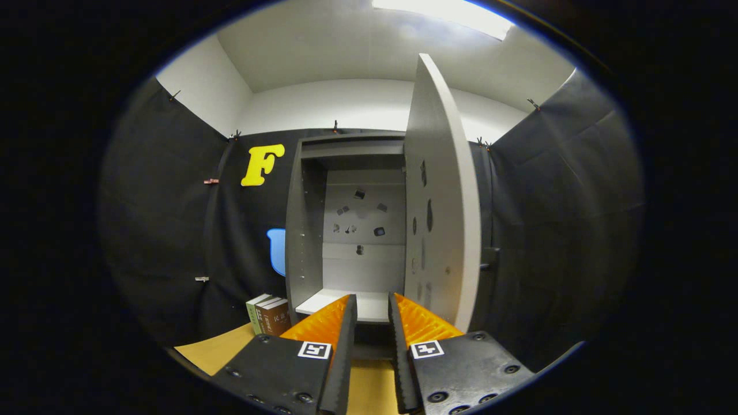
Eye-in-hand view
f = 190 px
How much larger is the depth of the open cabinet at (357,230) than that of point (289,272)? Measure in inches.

Roughly 12.4 inches.

